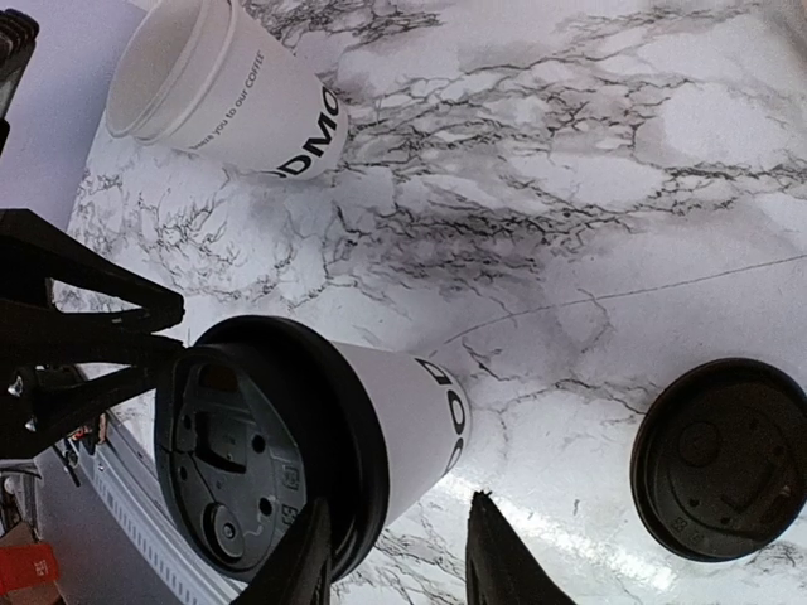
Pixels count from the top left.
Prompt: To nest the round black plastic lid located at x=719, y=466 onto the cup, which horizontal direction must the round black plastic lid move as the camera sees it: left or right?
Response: left

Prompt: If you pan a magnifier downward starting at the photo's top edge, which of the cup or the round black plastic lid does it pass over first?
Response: the cup

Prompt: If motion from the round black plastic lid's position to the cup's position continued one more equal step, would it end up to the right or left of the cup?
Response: left

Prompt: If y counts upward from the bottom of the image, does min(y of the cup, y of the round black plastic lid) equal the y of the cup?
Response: no

